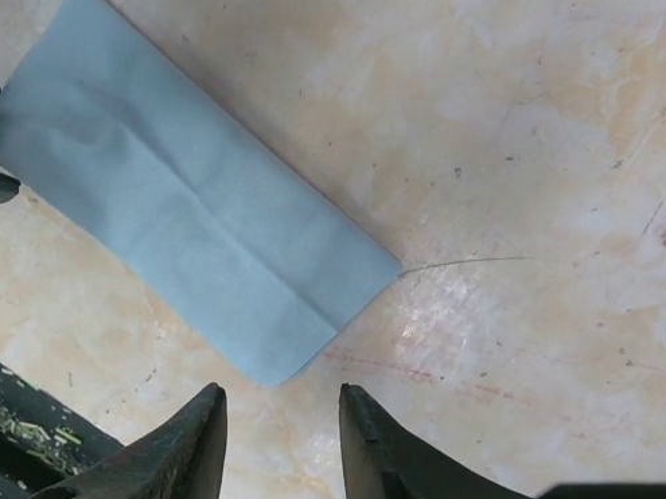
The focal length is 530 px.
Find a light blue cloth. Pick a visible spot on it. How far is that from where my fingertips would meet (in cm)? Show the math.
Where the fingertips would meet: pixel (285, 390), depth ~ 14.9 cm
Light blue cloth: pixel (97, 120), depth ~ 17.8 cm
Forward = object depth - fingertip depth = 17.8 - 14.9 = 2.9 cm
Right of the fingertips ~ -6.5 cm
Down from the fingertips ~ -8.8 cm
Distance = sqrt(forward**2 + right**2 + down**2) = sqrt(2.9**2 + (-6.5)**2 + (-8.8)**2) = 11.3 cm
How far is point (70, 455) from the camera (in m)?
0.23
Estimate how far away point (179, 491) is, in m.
0.08
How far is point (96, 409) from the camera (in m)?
0.21
